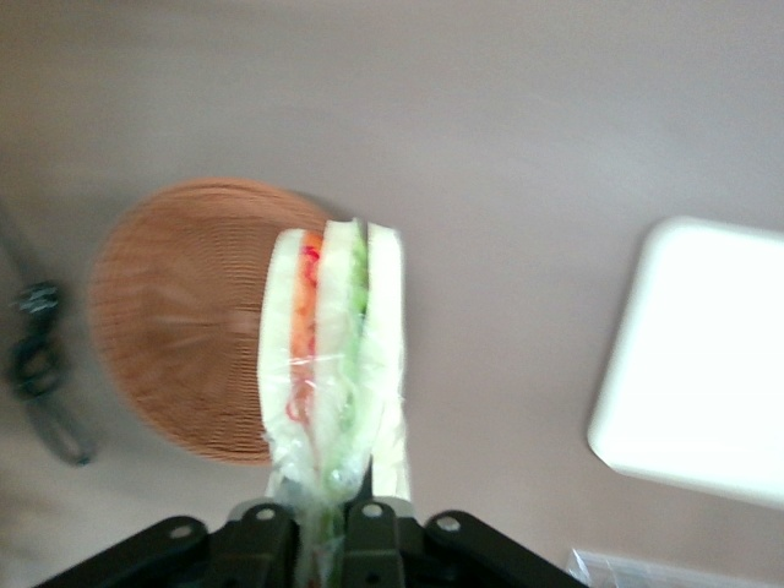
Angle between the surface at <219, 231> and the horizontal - 6°
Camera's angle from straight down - 14°
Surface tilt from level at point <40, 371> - 10°
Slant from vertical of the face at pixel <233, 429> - 41°
